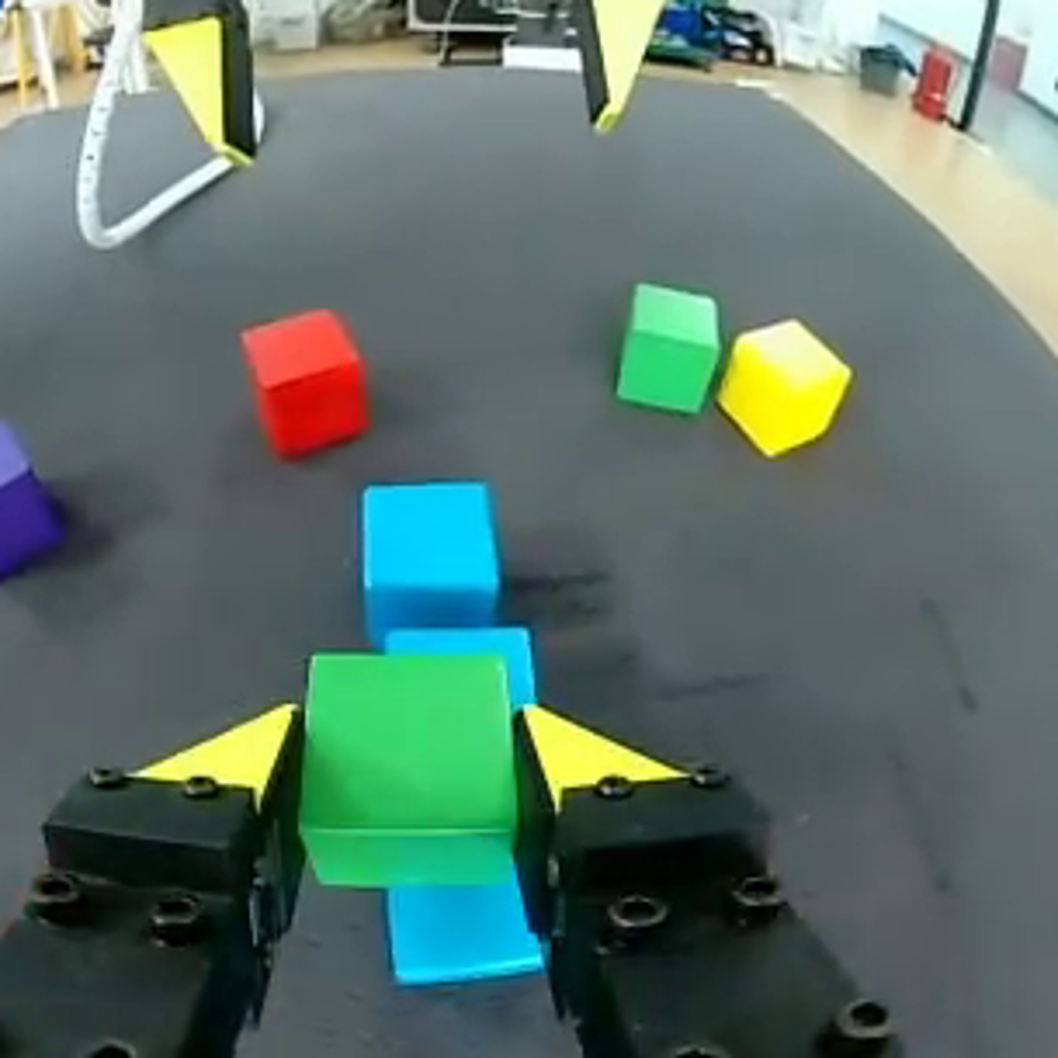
How wide is the red cube located at x=310, y=372, for grasping purposes? Report lengths in inches. About 1.3 inches.
How far apart are the green cube located at x=407, y=733 and the yellow cube located at x=785, y=386 in real space, point to point? Report lengths in inches. About 6.8 inches.
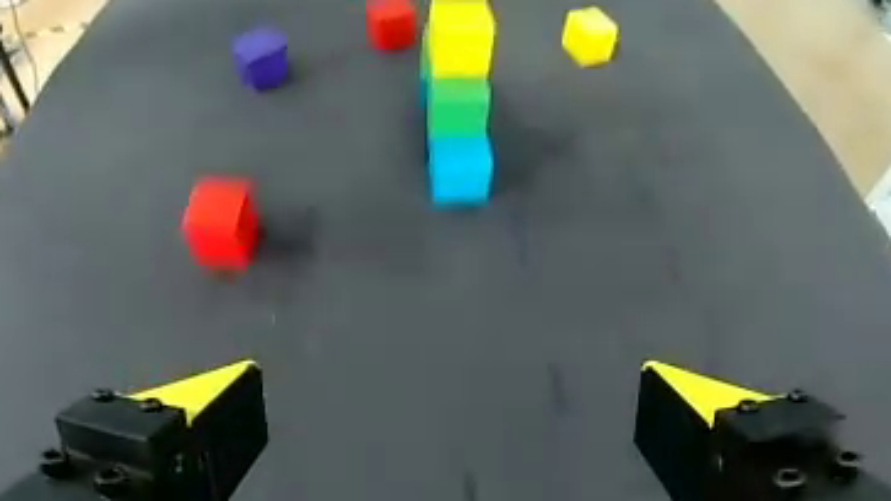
How wide is the blue cube located at x=457, y=158, for grasping purposes? Report lengths in inches. About 1.3 inches.
How far apart are the purple cube located at x=261, y=47 and the blue cube located at x=457, y=158 in real space, point to point? Report lengths in inches. About 6.6 inches.
